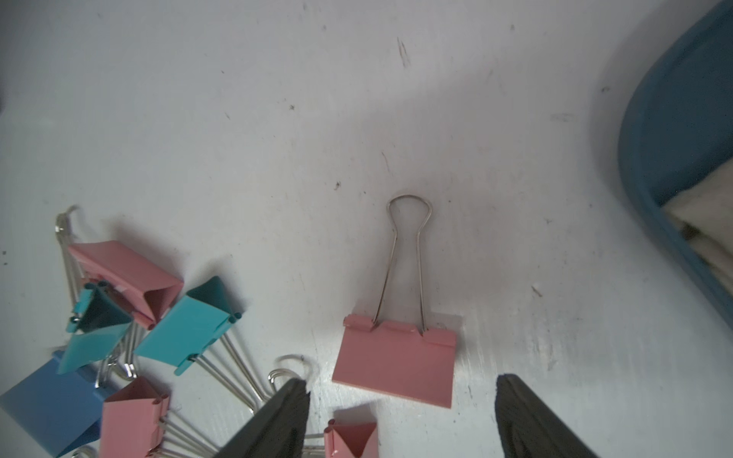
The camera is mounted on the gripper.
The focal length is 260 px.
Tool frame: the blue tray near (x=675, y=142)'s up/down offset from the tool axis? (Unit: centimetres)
up by 8 centimetres
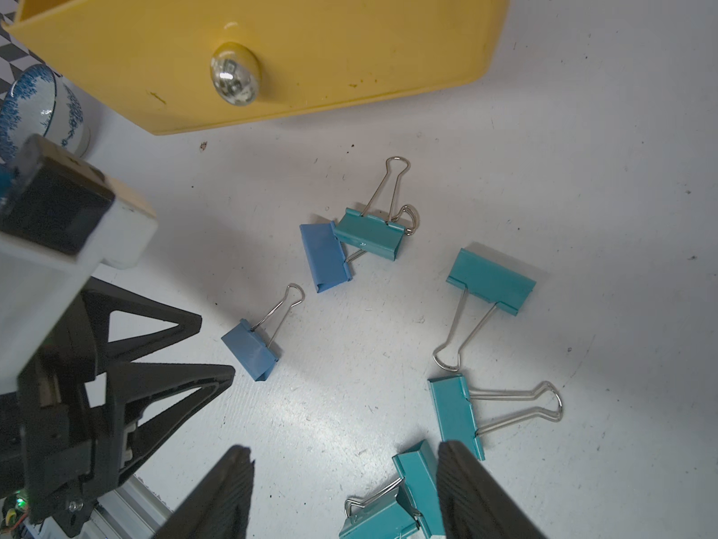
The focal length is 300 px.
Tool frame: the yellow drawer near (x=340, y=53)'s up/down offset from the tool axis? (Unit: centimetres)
up by 11 centimetres
